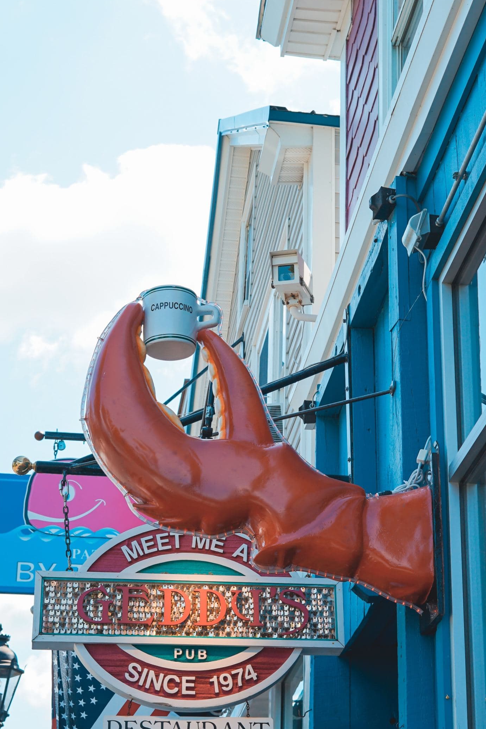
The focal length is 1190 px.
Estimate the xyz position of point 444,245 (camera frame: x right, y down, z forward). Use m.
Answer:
(0.85, -0.50, 4.98)

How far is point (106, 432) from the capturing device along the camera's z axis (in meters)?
4.35

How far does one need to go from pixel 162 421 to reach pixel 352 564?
0.88m

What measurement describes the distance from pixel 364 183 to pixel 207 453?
2.98 m

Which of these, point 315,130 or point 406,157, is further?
point 315,130

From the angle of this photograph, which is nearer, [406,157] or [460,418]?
[460,418]

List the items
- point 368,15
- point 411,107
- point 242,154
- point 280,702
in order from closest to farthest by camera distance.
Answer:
1. point 411,107
2. point 368,15
3. point 280,702
4. point 242,154

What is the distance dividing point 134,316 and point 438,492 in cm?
137

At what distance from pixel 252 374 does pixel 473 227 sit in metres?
1.05

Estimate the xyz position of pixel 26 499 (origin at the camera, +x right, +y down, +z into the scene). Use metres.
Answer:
(-2.16, 1.34, 11.88)

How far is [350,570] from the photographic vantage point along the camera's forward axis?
14.5 ft

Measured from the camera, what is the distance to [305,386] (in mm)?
8821

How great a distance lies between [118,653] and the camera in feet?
20.0

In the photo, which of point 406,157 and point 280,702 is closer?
point 406,157

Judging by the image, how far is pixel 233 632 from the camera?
620 centimetres

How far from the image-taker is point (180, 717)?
20.9ft

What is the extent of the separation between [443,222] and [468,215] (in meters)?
0.36

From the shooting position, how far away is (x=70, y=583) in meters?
6.23

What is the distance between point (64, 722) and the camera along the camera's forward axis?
7946 millimetres

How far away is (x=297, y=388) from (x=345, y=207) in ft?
5.58

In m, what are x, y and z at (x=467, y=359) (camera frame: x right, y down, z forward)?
(0.90, -0.02, 4.79)

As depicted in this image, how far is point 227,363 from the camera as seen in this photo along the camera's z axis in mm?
4662

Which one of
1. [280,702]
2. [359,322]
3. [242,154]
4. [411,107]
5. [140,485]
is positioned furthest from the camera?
[242,154]
